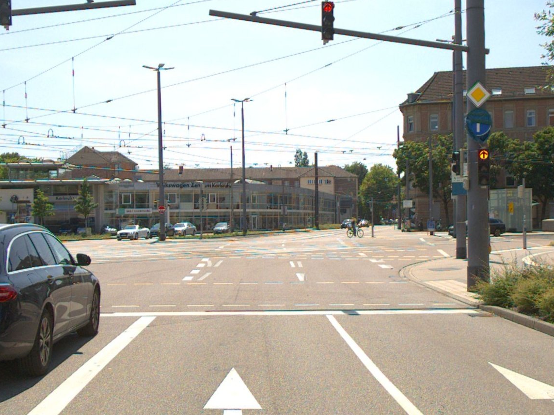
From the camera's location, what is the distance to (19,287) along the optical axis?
7191 millimetres

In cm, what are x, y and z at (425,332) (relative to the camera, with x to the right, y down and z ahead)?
(215, 173, 1131)

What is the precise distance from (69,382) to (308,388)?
7.68ft

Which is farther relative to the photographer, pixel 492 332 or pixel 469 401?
pixel 492 332

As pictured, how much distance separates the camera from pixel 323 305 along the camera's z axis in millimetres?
15258

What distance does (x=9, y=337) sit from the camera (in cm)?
695

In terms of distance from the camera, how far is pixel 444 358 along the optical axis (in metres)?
9.11

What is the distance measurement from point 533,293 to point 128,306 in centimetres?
731

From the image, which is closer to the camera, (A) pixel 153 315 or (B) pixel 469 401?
(B) pixel 469 401

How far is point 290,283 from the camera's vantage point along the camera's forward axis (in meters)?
21.0

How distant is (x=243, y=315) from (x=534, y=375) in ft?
20.7

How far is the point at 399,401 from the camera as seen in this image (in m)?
6.81

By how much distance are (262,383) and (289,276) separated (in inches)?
634

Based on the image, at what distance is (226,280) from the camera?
22.3 metres

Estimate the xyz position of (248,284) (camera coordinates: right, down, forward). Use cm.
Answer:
(-75, 194, 2056)

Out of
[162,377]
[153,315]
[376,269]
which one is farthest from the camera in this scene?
[376,269]

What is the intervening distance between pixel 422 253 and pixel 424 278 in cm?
1355

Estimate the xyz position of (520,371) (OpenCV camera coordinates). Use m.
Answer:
(2.61, 1.68, 8.36)

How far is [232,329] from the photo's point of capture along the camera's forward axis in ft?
38.3

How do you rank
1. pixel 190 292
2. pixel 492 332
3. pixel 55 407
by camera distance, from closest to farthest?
pixel 55 407
pixel 492 332
pixel 190 292

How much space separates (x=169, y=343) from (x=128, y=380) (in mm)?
2388

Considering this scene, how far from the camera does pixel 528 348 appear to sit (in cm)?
995

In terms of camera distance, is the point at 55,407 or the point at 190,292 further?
the point at 190,292
